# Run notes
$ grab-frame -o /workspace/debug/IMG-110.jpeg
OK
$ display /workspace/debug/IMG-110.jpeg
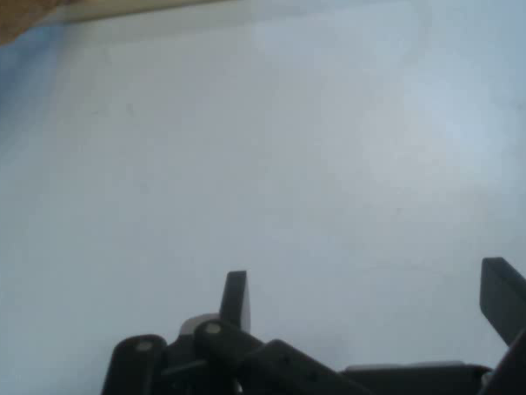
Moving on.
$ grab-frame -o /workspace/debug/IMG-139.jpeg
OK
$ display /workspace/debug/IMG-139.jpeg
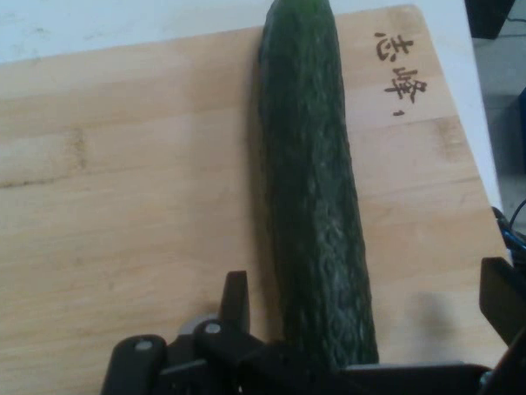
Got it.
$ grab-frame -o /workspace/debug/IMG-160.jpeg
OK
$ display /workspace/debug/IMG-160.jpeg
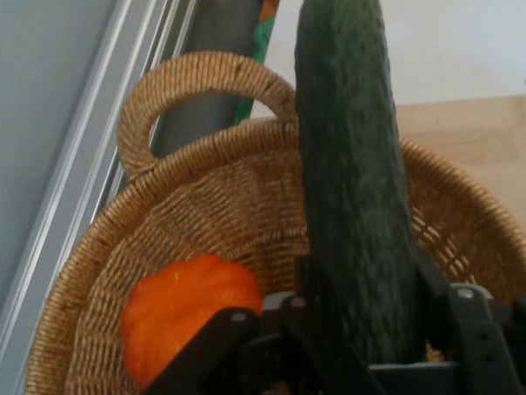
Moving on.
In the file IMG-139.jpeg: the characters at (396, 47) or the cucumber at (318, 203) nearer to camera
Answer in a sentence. Checking the characters at (396, 47) against the cucumber at (318, 203), the one with less depth is the cucumber.
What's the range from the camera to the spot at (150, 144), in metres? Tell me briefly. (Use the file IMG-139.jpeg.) The depth of the spot at (150, 144) is 0.237 m.
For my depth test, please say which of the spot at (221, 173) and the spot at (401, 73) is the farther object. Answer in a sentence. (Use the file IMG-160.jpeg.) Ranking the spot at (221, 173) and the spot at (401, 73) by depth, the farther comes out as the spot at (401, 73).
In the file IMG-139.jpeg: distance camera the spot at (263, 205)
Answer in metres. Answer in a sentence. Measured from the camera, the spot at (263, 205) is 0.225 m away.
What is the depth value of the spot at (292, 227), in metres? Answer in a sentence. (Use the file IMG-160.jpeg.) The camera sees the spot at (292, 227) at a depth of 0.292 m.
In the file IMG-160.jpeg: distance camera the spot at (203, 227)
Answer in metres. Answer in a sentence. From where the picture was taken, the spot at (203, 227) is about 0.292 m away.
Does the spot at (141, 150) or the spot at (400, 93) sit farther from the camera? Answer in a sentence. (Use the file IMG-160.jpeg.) Between the spot at (141, 150) and the spot at (400, 93), the one lying at greater depth is the spot at (400, 93).
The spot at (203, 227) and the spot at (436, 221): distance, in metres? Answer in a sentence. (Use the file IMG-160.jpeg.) In the real scene, the spot at (203, 227) and the spot at (436, 221) are separated by 0.123 m, point to point.
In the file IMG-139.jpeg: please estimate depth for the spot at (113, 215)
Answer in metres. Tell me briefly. The spot at (113, 215) is at a depth of 0.225 m.
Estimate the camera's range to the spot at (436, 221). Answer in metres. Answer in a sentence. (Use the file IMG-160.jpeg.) The spot at (436, 221) appears at a camera distance of 0.260 m.
